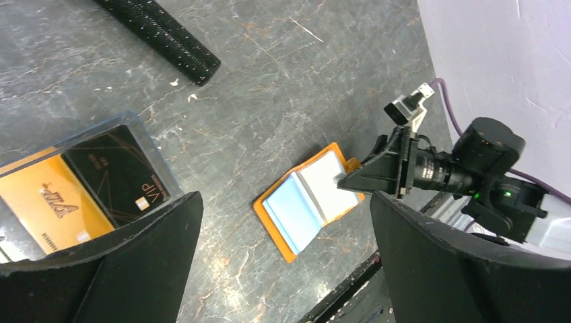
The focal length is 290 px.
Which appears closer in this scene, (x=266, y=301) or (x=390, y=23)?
(x=266, y=301)

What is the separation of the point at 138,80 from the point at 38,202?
14.5 centimetres

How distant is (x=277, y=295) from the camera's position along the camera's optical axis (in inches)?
15.34

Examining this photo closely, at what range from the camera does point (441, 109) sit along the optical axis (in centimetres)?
69.3

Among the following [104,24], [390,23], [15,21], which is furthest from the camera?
[390,23]

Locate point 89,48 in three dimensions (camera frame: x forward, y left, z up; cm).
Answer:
(28.1, 19.6, 11.1)

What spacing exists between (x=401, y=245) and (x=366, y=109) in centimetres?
44.4

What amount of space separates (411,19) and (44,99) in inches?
26.40

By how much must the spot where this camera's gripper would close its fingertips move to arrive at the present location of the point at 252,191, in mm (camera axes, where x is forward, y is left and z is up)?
(228, 47, -19)

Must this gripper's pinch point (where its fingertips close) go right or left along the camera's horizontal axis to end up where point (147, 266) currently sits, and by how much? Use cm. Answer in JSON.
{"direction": "left", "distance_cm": 4.3}

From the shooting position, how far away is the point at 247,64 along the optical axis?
38.5cm

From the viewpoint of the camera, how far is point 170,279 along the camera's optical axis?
108mm

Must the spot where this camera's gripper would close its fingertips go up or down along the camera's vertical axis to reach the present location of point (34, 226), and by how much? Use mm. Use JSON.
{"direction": "down", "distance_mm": 36}

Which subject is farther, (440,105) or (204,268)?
(440,105)

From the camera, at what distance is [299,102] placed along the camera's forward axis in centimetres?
43.4

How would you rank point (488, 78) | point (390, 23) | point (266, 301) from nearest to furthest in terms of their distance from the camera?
1. point (266, 301)
2. point (390, 23)
3. point (488, 78)

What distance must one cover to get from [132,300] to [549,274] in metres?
0.097

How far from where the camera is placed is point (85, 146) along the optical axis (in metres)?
0.258

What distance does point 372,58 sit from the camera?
548 millimetres

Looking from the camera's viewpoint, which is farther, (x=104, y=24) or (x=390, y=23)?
(x=390, y=23)

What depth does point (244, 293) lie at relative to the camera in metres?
0.362

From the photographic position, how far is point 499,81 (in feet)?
2.045

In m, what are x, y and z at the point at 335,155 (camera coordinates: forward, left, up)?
(0.433, -0.067, 0.012)

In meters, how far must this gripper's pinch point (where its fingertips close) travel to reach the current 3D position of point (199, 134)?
0.225

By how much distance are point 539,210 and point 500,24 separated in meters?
0.422

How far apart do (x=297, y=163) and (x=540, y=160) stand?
1.863 feet

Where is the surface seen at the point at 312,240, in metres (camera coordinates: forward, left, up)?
(0.431, -0.032, -0.115)
